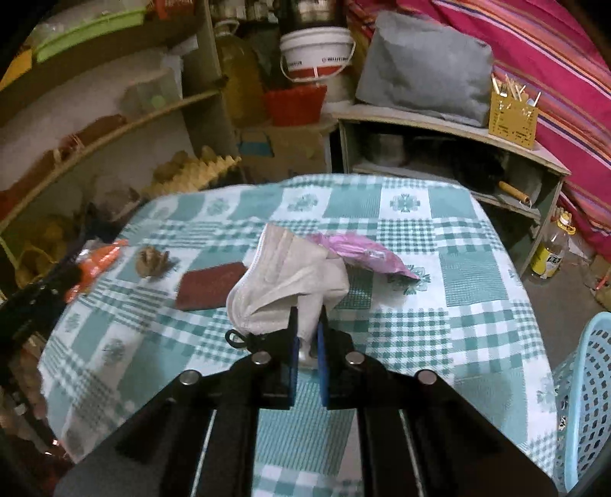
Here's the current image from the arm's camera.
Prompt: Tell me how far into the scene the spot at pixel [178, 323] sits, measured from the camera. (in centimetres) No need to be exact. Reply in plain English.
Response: The scene depth at the spot at pixel [178, 323] is 23 cm.

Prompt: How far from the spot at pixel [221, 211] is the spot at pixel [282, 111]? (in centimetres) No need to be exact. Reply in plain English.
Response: A string stretched from the spot at pixel [282, 111] to the spot at pixel [221, 211] would measure 46 cm.

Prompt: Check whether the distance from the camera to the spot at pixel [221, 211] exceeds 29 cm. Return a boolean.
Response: True

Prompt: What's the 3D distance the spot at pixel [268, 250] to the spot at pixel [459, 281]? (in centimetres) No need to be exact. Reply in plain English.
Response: The 3D distance between the spot at pixel [268, 250] and the spot at pixel [459, 281] comes to 20 cm.

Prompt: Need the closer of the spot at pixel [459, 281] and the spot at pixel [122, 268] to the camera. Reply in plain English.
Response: For the spot at pixel [459, 281] versus the spot at pixel [122, 268], closer to the camera is the spot at pixel [459, 281].

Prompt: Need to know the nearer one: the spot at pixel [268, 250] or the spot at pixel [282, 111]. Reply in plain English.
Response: Of the spot at pixel [268, 250] and the spot at pixel [282, 111], the lower depth value goes to the spot at pixel [268, 250].

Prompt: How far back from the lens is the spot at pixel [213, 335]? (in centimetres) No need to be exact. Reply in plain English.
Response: Measured from the camera, the spot at pixel [213, 335] is 21 cm away.

